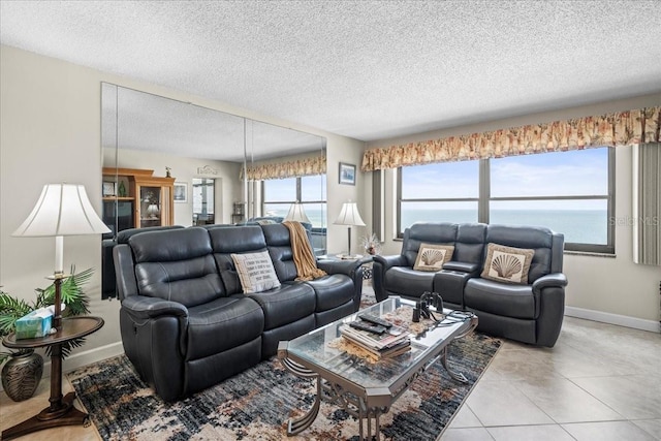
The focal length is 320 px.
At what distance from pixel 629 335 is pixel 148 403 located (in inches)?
164

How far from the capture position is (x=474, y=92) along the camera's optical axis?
3.14 m

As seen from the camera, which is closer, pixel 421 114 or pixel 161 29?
pixel 161 29

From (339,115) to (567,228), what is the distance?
301cm

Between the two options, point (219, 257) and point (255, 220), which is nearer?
point (219, 257)

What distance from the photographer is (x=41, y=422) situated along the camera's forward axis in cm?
179

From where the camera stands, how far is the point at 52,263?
241 centimetres

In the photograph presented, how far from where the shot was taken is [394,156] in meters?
4.88

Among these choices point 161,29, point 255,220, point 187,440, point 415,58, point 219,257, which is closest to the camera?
point 187,440

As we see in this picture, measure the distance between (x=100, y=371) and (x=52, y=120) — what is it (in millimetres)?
1915

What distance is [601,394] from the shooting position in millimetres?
2102

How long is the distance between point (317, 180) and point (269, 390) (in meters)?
2.95

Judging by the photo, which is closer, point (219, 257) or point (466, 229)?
point (219, 257)

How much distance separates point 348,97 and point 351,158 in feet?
6.11

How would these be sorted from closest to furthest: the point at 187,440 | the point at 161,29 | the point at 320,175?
the point at 187,440
the point at 161,29
the point at 320,175

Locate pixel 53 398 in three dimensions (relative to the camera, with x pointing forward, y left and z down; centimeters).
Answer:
(185, 160, 102)

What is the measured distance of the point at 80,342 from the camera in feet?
7.73

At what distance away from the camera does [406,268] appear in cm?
398

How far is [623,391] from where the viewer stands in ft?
6.97

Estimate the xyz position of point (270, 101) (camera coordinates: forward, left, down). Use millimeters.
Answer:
(3350, 632, -1242)

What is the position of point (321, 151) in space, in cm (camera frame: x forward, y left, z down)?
(459, 13, -99)

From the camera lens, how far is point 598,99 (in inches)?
131

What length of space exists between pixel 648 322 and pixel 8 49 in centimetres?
589
